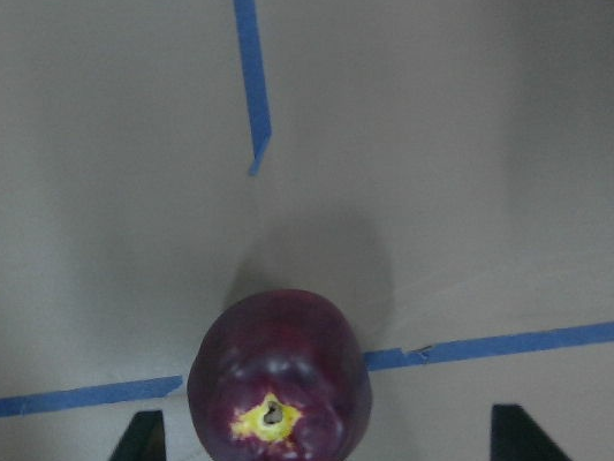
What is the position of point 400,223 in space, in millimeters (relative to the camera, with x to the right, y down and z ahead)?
(45, -4, 258)

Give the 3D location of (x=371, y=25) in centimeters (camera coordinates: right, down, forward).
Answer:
(3.0, -9.4, 24.7)

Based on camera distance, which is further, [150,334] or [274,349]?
[150,334]

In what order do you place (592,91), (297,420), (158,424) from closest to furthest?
(158,424) < (297,420) < (592,91)

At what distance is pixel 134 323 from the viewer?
263 mm

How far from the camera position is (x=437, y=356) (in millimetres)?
266

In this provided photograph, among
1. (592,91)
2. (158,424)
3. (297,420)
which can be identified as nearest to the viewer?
(158,424)

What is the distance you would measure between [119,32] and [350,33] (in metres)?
0.108

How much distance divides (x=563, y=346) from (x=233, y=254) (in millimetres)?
167

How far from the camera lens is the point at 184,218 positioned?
25.7 centimetres

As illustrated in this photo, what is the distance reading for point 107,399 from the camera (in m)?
0.267

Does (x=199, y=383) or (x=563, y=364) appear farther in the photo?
(x=563, y=364)

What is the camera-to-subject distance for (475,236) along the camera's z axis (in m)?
0.260

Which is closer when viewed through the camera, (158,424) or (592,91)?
(158,424)

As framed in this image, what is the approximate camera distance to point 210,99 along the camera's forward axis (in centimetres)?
25.0

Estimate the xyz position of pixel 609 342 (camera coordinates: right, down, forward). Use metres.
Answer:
(0.147, 0.055, 0.267)

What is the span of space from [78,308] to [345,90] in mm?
168

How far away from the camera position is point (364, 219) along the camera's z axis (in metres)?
0.258

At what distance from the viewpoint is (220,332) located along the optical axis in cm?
21.5

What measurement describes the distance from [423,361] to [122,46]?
0.209 metres

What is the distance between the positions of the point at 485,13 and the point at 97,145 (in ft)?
0.627

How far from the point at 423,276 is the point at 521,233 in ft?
0.165

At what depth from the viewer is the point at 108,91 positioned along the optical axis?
24.9cm
